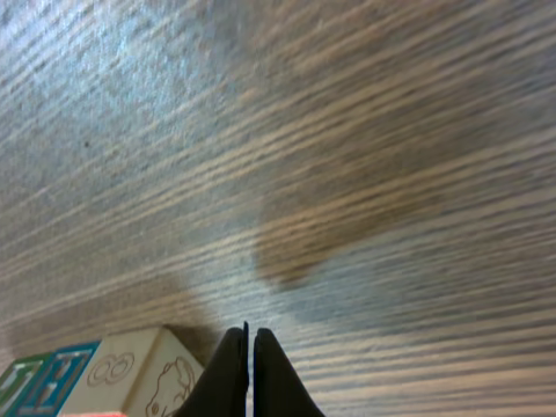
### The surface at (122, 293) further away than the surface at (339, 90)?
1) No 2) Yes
2) Yes

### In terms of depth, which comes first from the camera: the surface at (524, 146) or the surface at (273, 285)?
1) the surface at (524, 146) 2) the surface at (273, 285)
1) the surface at (524, 146)

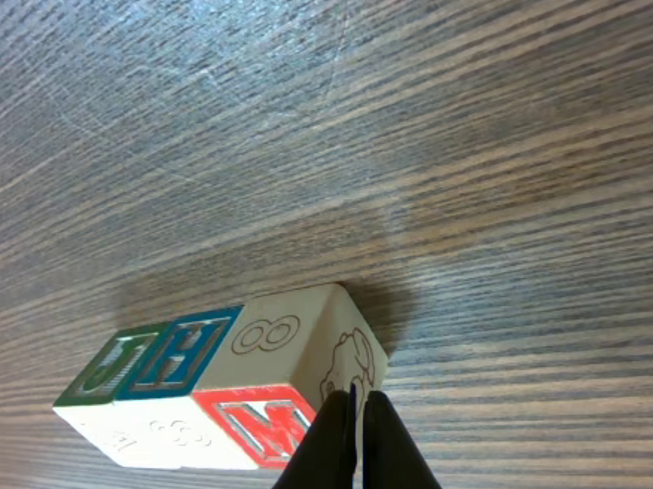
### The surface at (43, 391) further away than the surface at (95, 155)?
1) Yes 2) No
1) Yes

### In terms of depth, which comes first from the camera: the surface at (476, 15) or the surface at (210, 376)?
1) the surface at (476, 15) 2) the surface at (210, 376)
1) the surface at (476, 15)

